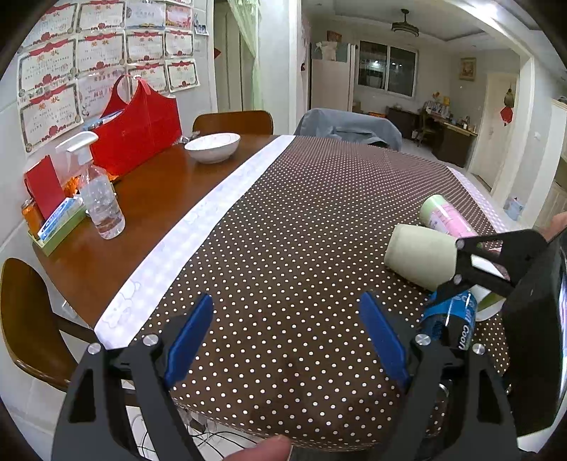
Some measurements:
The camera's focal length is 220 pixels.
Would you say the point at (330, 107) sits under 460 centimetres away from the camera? Yep.
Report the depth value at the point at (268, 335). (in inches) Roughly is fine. Roughly 8 inches.
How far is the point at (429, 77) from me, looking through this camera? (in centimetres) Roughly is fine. Roughly 300 centimetres.
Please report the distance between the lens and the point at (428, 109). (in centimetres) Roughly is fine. Roughly 331 centimetres.
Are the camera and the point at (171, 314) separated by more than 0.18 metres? Yep.
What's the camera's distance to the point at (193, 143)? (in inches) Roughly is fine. Roughly 23 inches.
